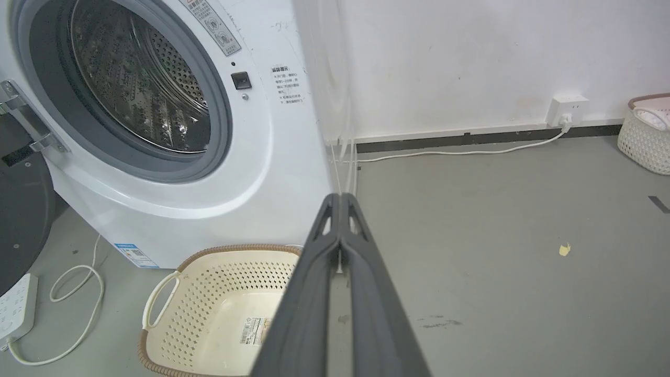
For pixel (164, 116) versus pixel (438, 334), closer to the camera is pixel (438, 334).
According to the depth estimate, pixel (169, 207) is 537 mm from the camera.
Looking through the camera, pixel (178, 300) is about 518 mm away.
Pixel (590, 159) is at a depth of 781 mm.
